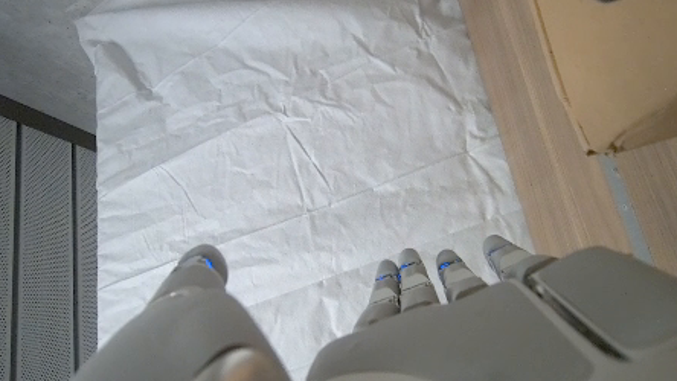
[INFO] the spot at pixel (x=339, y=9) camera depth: 67.3 centimeters
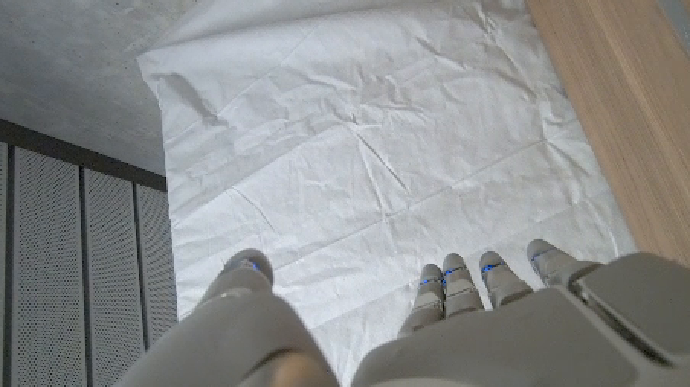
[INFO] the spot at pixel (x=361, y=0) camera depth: 73.4 centimeters
